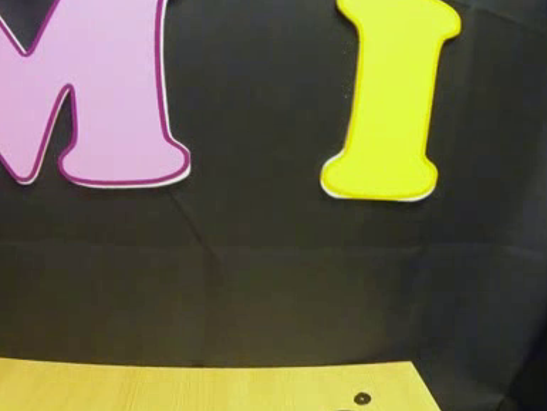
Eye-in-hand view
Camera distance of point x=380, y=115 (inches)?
about 21.2 inches
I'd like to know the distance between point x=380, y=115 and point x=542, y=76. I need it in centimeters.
about 28.8 centimeters
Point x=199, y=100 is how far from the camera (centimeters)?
about 49.9 centimeters
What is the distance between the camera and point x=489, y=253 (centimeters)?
about 63.9 centimeters
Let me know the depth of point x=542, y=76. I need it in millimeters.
about 561 millimeters
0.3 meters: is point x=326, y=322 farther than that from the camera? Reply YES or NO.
YES
